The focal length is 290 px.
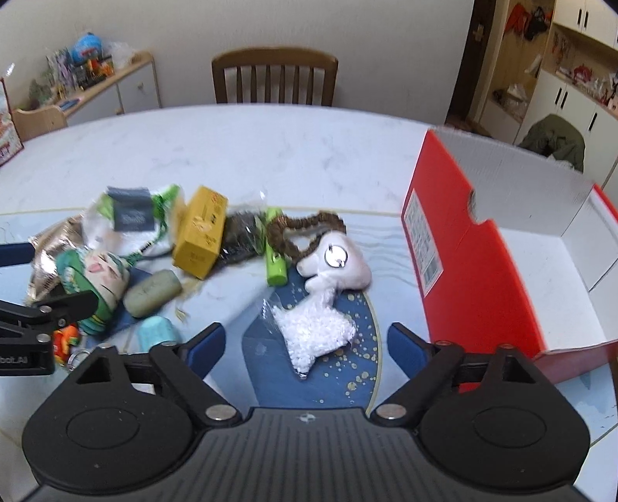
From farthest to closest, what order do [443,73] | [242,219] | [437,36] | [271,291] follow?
[443,73] → [437,36] → [242,219] → [271,291]

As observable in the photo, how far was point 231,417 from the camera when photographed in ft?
0.177

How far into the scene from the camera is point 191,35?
2.754 ft

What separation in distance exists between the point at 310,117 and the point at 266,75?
0.660m

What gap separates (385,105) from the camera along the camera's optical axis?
111.3 cm

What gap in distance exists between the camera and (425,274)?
235 millimetres

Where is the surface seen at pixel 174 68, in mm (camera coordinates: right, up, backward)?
(-552, 762, -935)

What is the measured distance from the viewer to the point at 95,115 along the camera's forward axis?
620mm

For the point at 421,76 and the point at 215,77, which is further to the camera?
the point at 421,76

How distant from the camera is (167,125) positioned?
1.452 feet

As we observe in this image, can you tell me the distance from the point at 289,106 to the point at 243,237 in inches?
14.18

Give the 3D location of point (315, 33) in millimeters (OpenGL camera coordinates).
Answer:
(26, 827, -878)

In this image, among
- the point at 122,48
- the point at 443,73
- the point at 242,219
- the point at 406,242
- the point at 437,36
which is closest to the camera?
the point at 242,219

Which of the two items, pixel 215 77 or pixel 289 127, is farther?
pixel 215 77

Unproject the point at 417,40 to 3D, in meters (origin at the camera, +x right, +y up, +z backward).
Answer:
(0.434, 0.844, -0.875)

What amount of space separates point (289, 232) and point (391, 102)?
1.116m

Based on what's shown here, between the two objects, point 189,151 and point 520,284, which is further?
point 189,151

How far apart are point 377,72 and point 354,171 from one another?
921 mm

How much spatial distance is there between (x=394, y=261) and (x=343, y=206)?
0.085 m

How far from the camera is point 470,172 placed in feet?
0.839

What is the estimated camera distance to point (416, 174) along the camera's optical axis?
10.12 inches

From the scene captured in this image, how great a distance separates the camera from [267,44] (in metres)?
0.904

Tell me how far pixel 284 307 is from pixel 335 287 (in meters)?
0.043
